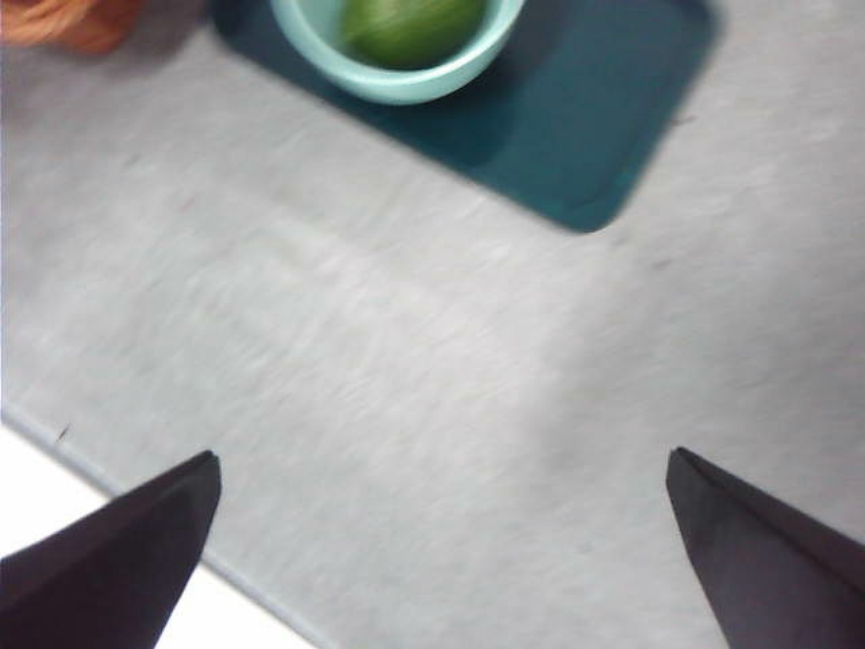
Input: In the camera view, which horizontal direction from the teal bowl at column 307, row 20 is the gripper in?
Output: right
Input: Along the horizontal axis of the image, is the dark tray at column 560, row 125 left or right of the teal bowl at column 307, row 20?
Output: right
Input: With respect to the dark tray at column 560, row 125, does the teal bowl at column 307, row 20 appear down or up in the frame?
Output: up
